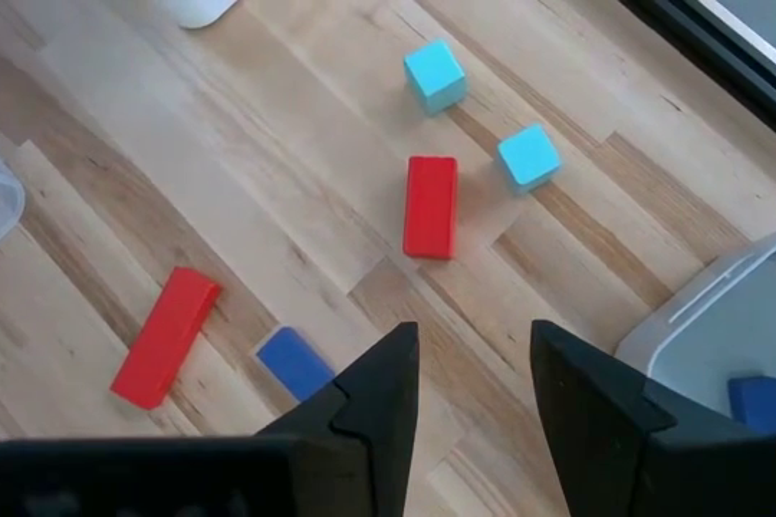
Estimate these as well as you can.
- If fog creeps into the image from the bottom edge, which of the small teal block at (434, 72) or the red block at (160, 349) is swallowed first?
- the red block
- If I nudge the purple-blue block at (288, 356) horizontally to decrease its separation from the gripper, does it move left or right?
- right
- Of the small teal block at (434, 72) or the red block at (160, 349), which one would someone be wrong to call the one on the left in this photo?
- the small teal block
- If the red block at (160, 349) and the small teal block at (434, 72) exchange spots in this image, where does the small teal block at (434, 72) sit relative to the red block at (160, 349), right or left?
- left
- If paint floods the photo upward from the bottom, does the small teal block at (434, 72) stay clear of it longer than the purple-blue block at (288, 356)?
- yes
